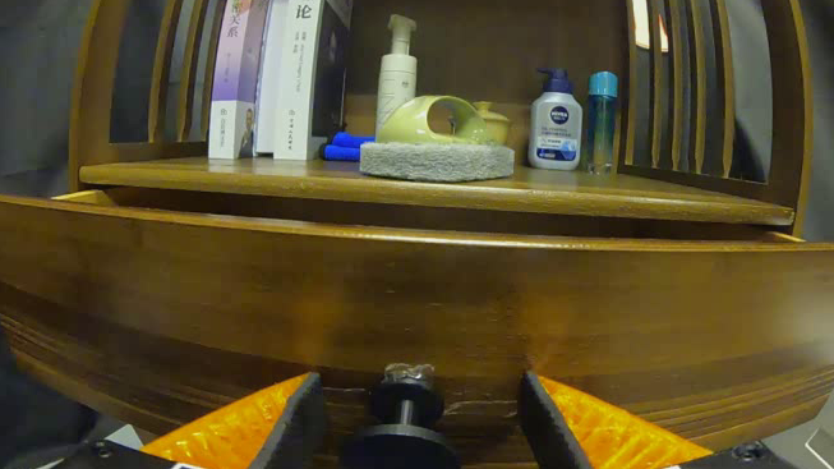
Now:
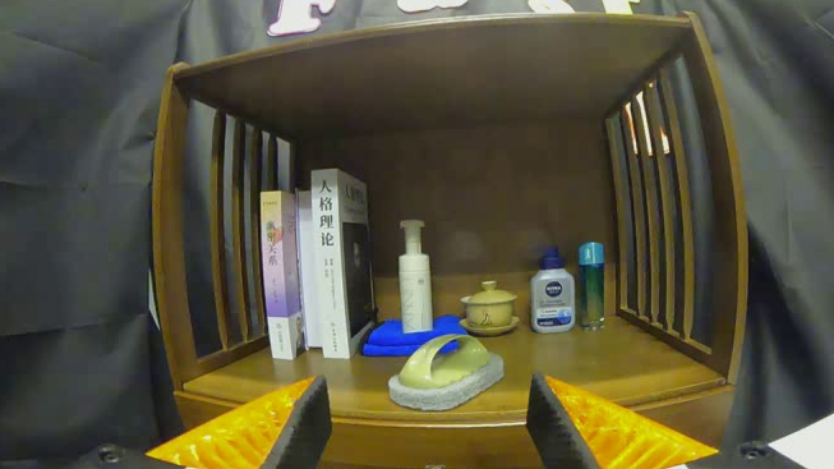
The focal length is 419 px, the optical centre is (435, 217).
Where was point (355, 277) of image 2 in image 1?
[327, 72]
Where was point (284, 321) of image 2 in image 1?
[231, 106]
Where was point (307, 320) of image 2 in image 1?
[260, 113]
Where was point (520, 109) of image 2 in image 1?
out of view
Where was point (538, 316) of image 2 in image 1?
[538, 145]
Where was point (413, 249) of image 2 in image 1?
[400, 50]
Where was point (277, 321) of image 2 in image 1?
[223, 106]
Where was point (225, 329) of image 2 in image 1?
[155, 123]
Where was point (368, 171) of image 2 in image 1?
out of view
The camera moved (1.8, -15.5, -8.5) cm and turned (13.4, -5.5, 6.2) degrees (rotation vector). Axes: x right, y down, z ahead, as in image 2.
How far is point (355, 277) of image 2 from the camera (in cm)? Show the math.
In image 1: (327, 72)
Lens distortion: too large to triangulate
Estimated depth ~ 54.8 cm
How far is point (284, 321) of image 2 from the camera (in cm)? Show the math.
In image 1: (231, 106)
Lens distortion: too large to triangulate
Estimated depth ~ 46.8 cm
